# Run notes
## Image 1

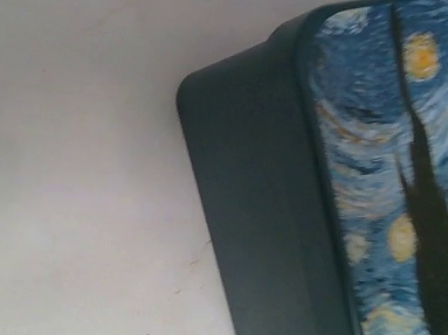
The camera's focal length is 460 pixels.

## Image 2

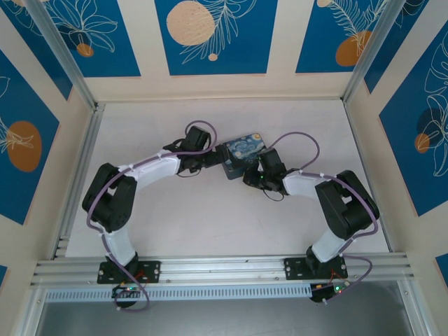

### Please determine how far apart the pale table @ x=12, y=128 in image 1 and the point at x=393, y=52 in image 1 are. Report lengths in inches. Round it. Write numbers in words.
Four inches.

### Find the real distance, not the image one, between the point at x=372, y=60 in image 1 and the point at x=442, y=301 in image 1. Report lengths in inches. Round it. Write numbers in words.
Three inches.

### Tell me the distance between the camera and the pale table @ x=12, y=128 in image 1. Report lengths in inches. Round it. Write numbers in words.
Six inches.

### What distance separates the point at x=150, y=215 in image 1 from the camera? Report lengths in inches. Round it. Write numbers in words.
Six inches.

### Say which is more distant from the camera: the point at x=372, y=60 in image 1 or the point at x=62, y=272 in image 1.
The point at x=62, y=272 in image 1.

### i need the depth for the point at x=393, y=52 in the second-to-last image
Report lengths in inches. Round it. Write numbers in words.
Five inches.

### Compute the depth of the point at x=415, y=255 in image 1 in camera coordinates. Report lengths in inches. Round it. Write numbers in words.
Five inches.

